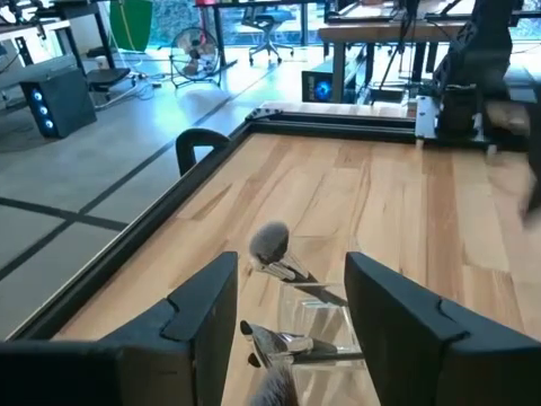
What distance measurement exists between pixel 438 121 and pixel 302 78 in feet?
6.304

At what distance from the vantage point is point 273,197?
0.515m

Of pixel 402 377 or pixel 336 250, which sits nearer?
pixel 402 377

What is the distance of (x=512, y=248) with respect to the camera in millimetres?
397

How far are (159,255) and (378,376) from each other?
37.7 centimetres

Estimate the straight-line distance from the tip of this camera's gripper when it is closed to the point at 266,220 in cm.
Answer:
36.3

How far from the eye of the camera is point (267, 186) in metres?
0.543

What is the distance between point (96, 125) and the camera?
316.2 centimetres

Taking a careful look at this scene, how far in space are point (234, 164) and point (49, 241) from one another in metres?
1.602

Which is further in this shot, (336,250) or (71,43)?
(71,43)

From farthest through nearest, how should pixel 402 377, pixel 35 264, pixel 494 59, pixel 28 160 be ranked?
pixel 28 160, pixel 35 264, pixel 494 59, pixel 402 377

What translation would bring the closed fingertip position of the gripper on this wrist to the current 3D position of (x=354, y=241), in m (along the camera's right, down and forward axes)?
(0.090, 0.025, 0.316)

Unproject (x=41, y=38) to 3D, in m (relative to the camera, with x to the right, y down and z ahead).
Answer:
(-2.124, -1.518, 3.301)

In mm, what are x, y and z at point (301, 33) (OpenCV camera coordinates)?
(354, -1951, 4217)

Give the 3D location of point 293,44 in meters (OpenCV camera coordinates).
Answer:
(0.269, -1.865, 4.316)

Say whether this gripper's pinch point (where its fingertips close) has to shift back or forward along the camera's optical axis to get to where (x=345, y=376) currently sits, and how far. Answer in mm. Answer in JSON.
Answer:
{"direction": "forward", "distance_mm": 179}

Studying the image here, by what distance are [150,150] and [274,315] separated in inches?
98.11

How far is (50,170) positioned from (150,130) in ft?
2.700

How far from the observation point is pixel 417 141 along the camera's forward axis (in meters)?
0.614

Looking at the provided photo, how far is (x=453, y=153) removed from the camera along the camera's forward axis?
58.4cm

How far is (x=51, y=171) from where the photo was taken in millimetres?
2468

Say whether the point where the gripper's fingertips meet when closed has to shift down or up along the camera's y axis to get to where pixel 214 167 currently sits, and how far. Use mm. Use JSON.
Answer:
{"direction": "up", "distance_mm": 78}

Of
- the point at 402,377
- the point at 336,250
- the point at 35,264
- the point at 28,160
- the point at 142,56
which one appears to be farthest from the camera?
the point at 142,56

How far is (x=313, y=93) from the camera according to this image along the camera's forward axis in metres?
2.397

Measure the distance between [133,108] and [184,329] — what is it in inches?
148.00

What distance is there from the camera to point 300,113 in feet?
2.423

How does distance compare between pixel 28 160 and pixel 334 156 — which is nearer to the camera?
pixel 334 156
